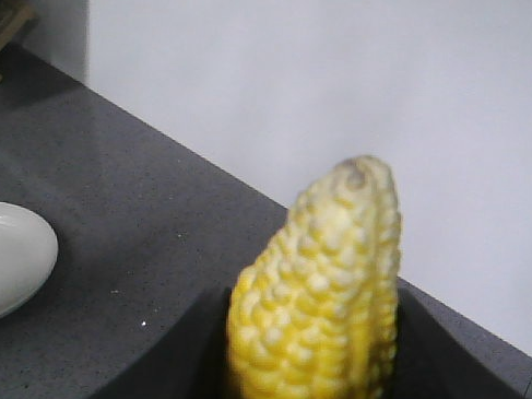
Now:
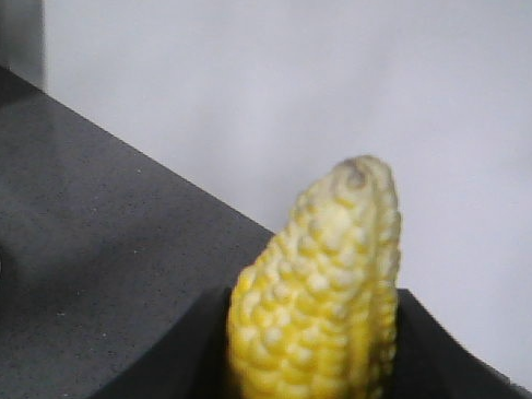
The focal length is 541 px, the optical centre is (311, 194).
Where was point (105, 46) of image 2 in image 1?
[148, 41]
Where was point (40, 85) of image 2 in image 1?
[82, 79]
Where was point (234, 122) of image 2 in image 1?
[273, 115]
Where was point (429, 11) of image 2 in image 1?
[470, 8]
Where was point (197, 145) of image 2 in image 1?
[235, 137]
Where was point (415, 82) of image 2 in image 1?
[453, 75]
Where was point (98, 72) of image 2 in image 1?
[140, 66]
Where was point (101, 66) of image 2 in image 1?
[143, 60]
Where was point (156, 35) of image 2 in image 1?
[200, 31]
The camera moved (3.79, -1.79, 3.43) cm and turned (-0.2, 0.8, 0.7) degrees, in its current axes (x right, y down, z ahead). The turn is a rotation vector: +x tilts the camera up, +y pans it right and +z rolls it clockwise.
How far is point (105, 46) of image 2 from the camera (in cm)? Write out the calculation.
Match in image 1: (148, 41)
Lens distortion: small
Without the rotation = (148, 41) rotated by (0.2, -0.8, -0.7) degrees = (138, 40)
Parallax in x = 138 − 105 = 33 px
Pixels from centre = 138 − 311 = -173 px
Depth = (focal length × move right − pixels from centre × move ahead) ÷ parallax = (541 × 3.79 − (-173) × 3.43) ÷ 33 = (2050.39 − (-593.39)) ÷ 33 = 2643.78 ÷ 33 = 80.1 cm
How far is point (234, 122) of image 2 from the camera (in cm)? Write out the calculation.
Match in image 1: (273, 115)
Lens distortion: small
Without the rotation = (273, 115) rotated by (0.2, -0.8, -0.7) degrees = (264, 114)
Parallax in x = 264 − 234 = 30 px
Pixels from centre = 264 − 311 = -47 px
Depth = (focal length × move right − pixels from centre × move ahead) ÷ parallax = (541 × 3.79 − (-47) × 3.43) ÷ 30 = (2050.39 − (-161.21)) ÷ 30 = 2211.6 ÷ 30 = 73.7 cm
